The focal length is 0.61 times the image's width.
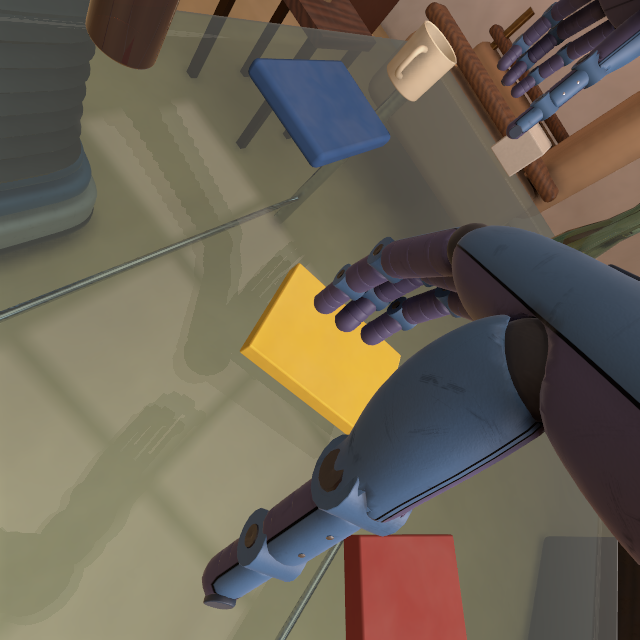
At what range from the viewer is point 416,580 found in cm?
32.3

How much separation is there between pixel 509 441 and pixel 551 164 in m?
1.790

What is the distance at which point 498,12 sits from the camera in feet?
8.798

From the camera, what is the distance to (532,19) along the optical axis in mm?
2605

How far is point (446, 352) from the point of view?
0.087m

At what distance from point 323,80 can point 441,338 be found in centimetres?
54.6

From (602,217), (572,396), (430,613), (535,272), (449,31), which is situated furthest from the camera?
(602,217)

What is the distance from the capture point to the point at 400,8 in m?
2.976

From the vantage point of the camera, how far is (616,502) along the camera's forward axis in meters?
0.061

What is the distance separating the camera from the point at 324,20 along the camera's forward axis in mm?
1220

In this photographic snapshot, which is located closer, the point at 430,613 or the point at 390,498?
the point at 390,498

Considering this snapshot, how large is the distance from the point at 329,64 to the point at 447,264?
0.544 meters

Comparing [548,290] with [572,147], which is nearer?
[548,290]

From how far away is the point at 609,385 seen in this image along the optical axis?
6.3 cm

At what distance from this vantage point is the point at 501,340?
0.269ft

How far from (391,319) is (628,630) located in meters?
1.834

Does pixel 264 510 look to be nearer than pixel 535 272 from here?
No

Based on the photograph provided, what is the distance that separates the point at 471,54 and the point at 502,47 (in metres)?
0.937

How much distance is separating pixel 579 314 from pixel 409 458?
45 mm

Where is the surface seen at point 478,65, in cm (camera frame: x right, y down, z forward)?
(58.1, -93.3, 145.3)

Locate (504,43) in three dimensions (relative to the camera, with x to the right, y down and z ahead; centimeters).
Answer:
(98.4, -147.4, 211.3)

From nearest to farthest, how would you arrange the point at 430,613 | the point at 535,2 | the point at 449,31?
1. the point at 430,613
2. the point at 449,31
3. the point at 535,2

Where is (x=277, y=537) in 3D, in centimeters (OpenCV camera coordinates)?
(-1.2, 6.3, 11.5)
